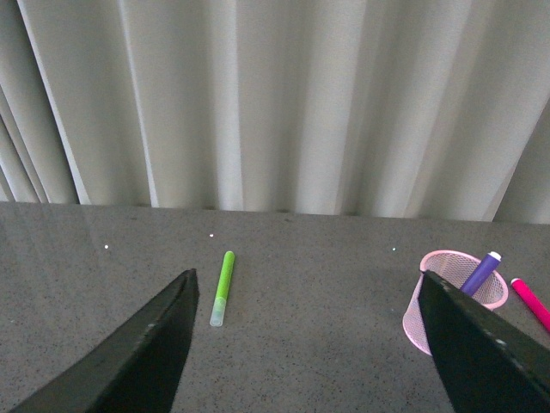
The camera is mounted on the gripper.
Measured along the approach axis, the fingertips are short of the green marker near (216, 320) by 22 cm.
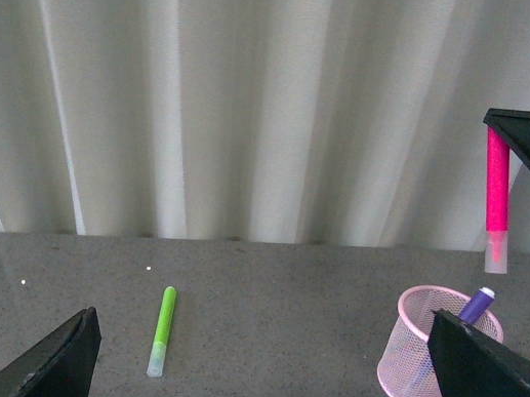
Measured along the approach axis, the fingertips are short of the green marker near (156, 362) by 23 cm.
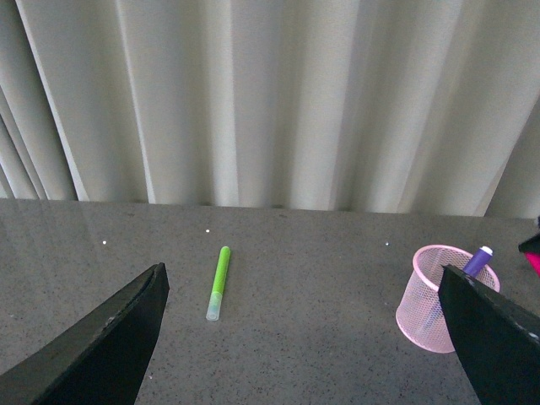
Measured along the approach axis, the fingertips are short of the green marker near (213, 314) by 22 cm.
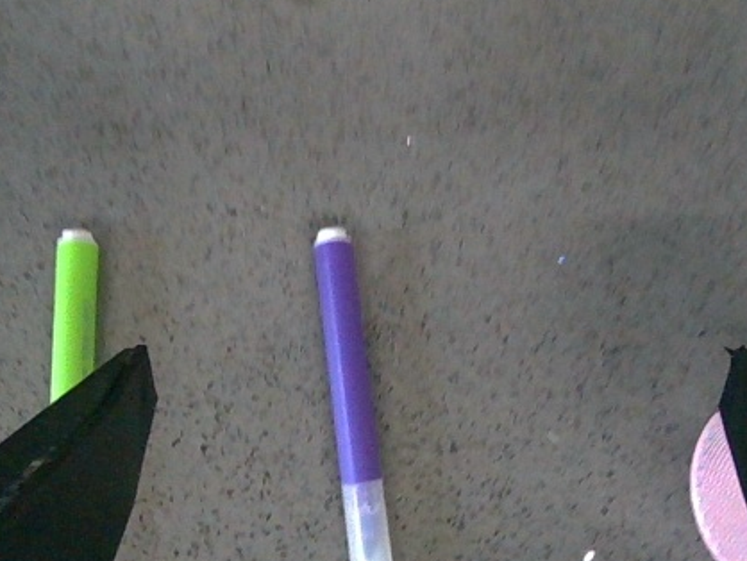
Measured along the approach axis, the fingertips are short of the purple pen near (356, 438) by 11 cm.
